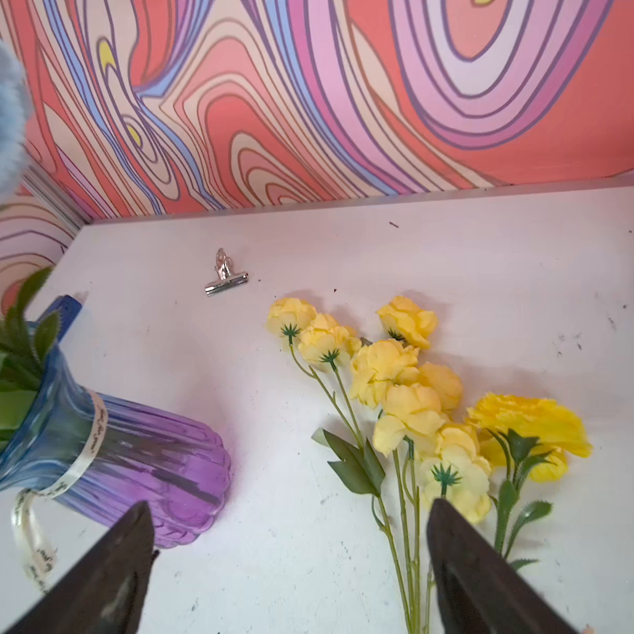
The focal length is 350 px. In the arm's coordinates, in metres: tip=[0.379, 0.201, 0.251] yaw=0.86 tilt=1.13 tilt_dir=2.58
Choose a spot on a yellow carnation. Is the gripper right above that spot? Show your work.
Yellow carnation: pixel (528, 428)
Where the gripper would land: (392, 575)
Gap right in the image ≈ 0.113 m
Gap up in the image ≈ 0.077 m
Image right, in the arm's axes = (cos(yaw), sin(yaw)) = (cos(0.86), sin(0.86)) = (0.652, 0.758)
Image up, in the arm's axes = (-sin(yaw), cos(yaw)) = (-0.758, 0.652)
Move = gap right * image right + gap up * image up = 0.113 * (0.652, 0.758) + 0.077 * (-0.758, 0.652) = (0.015, 0.136) m
New position = tip + move = (0.379, 0.201) + (0.015, 0.136) = (0.394, 0.337) m
Length of the move = sqrt(0.015^2 + 0.136^2) = 0.137 m
Lined up (within 0.02 m)? 0.137 >= 0.02, so no
